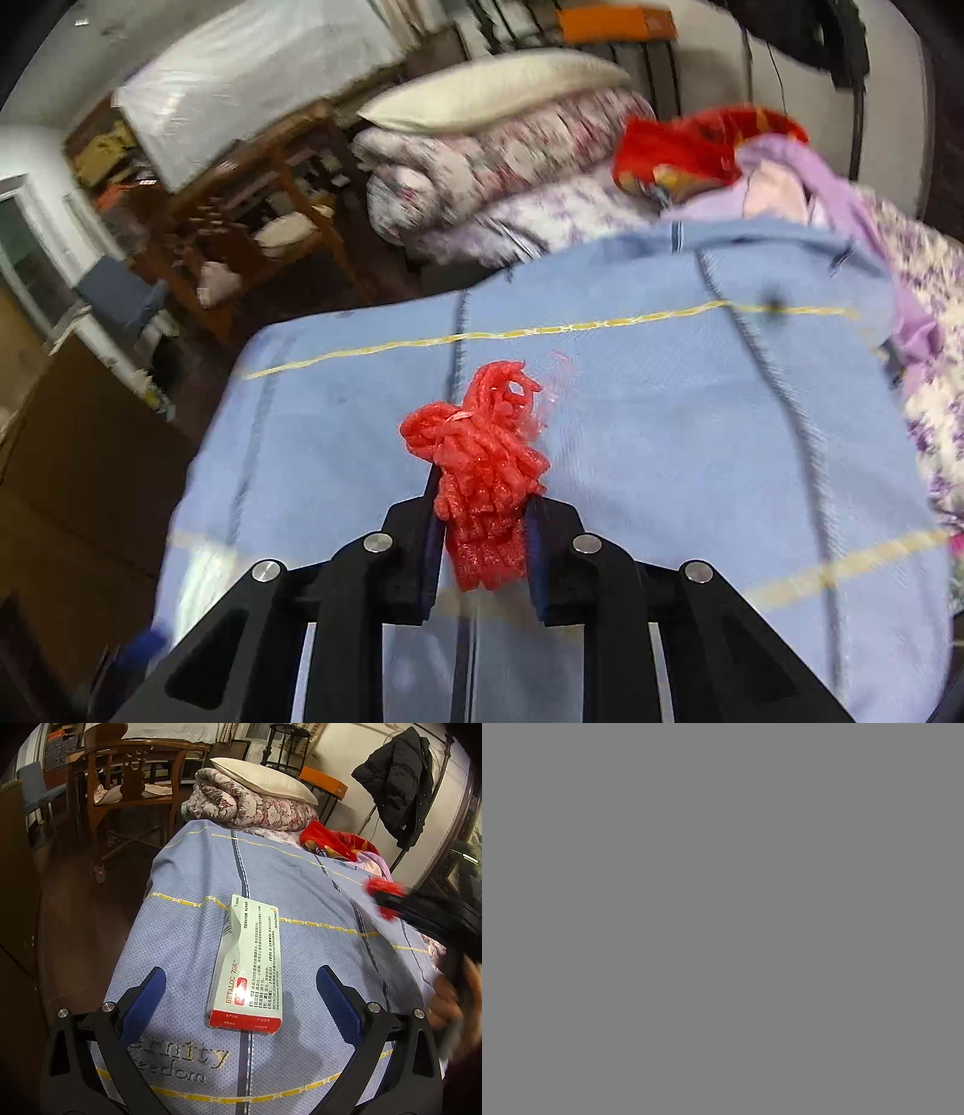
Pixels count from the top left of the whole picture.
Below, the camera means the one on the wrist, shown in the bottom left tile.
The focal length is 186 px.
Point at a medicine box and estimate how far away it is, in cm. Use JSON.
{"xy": [249, 964], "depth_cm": 11.9}
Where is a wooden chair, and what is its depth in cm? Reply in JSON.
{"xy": [129, 784], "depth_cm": 49.1}
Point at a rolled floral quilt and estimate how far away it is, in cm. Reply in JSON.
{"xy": [241, 801], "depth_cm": 69.8}
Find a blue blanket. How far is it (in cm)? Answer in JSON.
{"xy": [186, 934], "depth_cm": 14.6}
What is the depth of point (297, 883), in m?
0.237
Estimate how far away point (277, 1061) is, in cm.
9.6
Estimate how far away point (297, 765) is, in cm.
126.4
